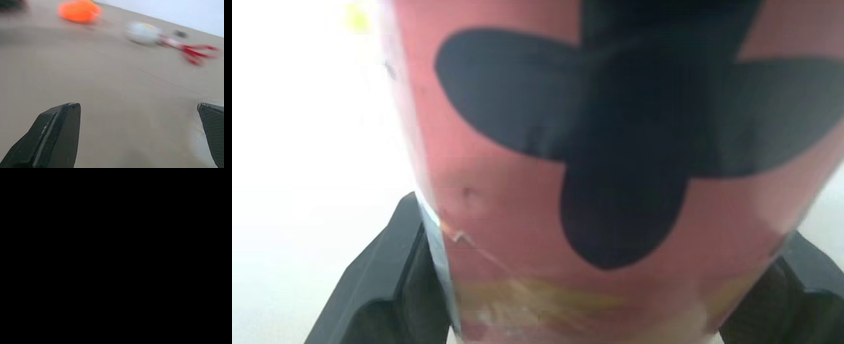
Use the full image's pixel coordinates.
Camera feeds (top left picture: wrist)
What's the distance to the spot at 185,33 from the camera position in centimeters?
52.3 cm
What's the distance to the orange toy near 79,11 from the camera position in centimeters?
44.7 cm
What's the distance to the spot at 183,66 from the camera position in centimeters?
31.3 cm
What's the distance to the spot at 178,48 from the camera position in centimeters?
38.4 cm
What's the distance to the spot at 141,24 from the camera position in centimeters?
38.1 cm
What's the distance to the spot at 163,79 from the camera position in centimeters?
26.5 cm
